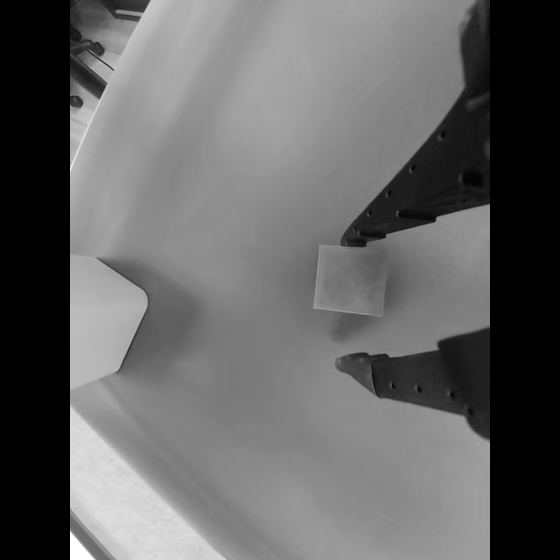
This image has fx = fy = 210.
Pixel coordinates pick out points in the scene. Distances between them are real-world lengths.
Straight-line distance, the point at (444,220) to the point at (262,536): 26 cm.
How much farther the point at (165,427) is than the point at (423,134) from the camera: 4 cm.
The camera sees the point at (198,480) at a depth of 17 cm.
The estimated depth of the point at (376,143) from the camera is 15 cm.
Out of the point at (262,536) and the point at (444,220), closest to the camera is the point at (444,220).
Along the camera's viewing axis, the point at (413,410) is 14 cm out.
